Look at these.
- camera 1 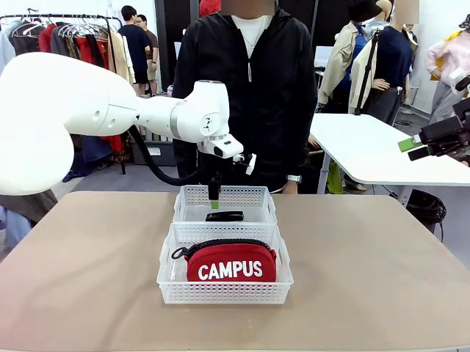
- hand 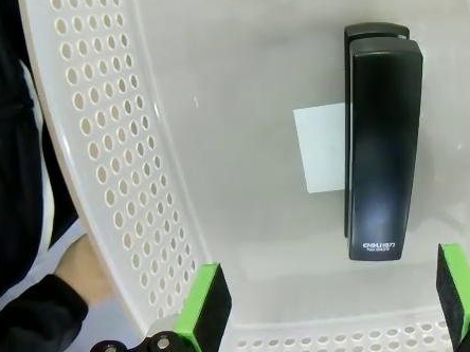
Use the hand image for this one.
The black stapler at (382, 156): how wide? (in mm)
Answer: 31 mm.
